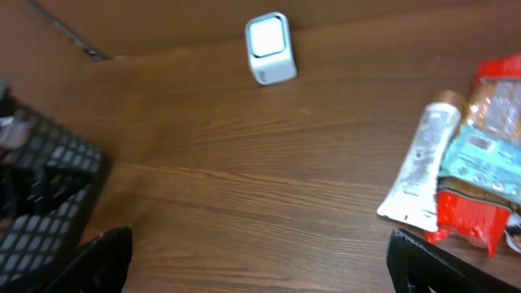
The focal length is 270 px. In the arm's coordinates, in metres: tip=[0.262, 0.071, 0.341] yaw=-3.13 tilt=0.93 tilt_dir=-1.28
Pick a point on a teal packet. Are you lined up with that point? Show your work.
Teal packet: at (482, 159)
Spot straight below the gripper: (342, 265)
Gap right in the image ≈ 0.191 m
Gap up in the image ≈ 0.120 m
Image right, in the arm's axes = (cos(yaw), sin(yaw)) = (cos(-3.13), sin(-3.13)) = (-1.000, -0.012)
Image up, in the arm's axes = (-sin(yaw), cos(yaw)) = (0.012, -1.000)
Move = gap right · image right + gap up · image up = 0.191 · (-1.000, -0.012) + 0.120 · (0.012, -1.000) = (-0.190, -0.122) m
Target = tip + move = (0.262, 0.071) + (-0.190, -0.122) = (0.072, -0.051) m
Distance to move = √((-0.190)² + (-0.122)²) = 0.226 m
Lined up (within 0.02 m)? 0.226 ≥ 0.02, so no
